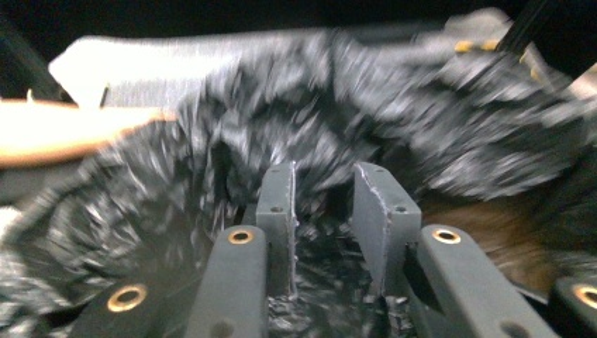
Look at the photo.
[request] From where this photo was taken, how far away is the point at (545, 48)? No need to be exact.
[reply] 1.3m.
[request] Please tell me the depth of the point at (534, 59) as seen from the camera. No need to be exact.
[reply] 1.4m.
